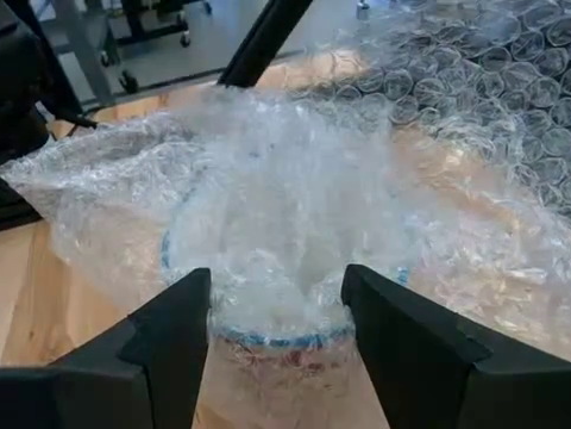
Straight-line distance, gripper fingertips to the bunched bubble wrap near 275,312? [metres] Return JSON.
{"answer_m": 0.008}
